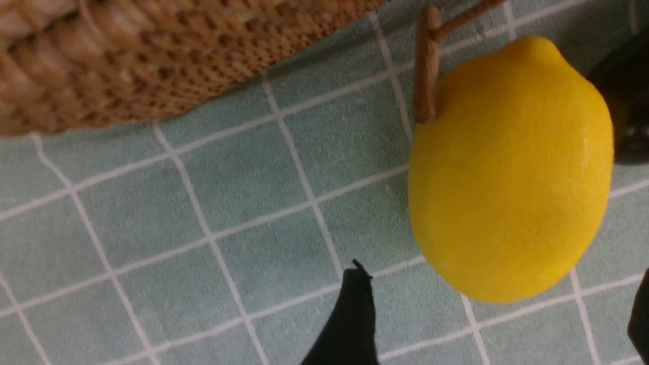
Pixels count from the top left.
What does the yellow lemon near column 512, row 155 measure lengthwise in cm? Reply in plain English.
around 8.7 cm

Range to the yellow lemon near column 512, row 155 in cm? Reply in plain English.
It's 13.3 cm away.

